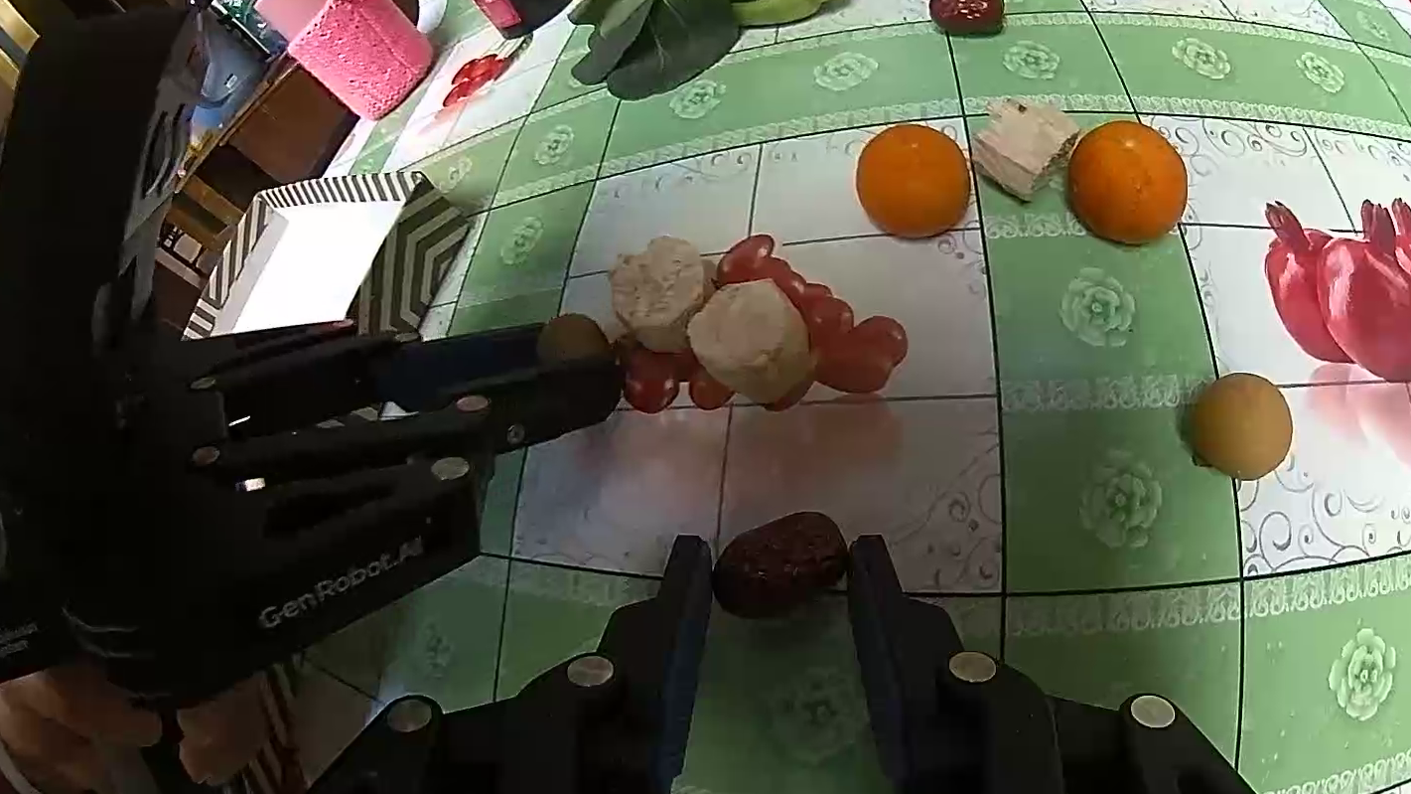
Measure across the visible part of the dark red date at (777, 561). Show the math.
Physical size ≈ 1.8 cm
Edges: (763, 525), (796, 608)
Size in pixels = √((796 − 763)² + (608 − 525)²) = 89 px
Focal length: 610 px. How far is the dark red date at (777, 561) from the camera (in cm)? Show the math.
Depth = focal length × physical size ÷ size in pixels = 610 × 1.8 ÷ 89 = 12.3 cm
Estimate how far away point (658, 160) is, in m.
0.210
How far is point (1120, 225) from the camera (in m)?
0.131
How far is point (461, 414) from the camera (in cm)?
11.6
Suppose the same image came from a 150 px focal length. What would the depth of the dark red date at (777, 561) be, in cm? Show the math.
Depth = focal length × physical size ÷ size in pixels = 150 × 1.8 ÷ 89 = 3.0 cm
